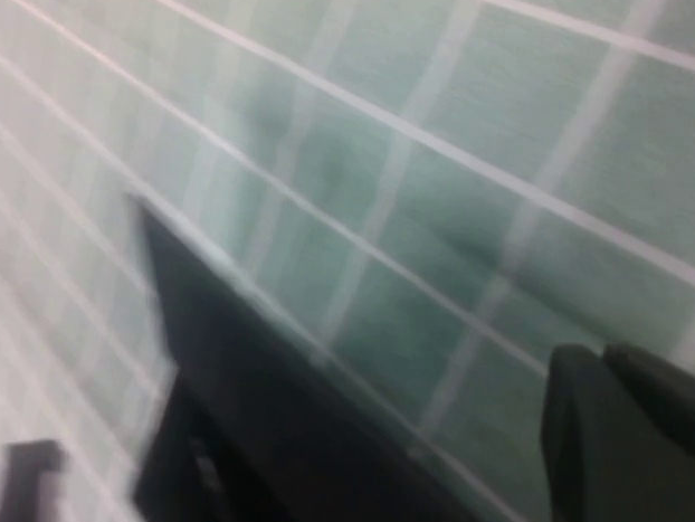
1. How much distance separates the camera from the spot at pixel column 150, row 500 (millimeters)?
approximately 264 millimeters
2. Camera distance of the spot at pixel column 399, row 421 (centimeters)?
approximately 21.8 centimeters
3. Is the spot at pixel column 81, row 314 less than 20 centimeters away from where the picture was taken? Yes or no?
no
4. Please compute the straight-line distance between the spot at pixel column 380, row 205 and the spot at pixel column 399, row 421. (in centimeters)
approximately 7.1 centimeters
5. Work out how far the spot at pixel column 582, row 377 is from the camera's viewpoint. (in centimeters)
approximately 10.2 centimeters
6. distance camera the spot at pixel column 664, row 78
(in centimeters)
approximately 16.7 centimeters
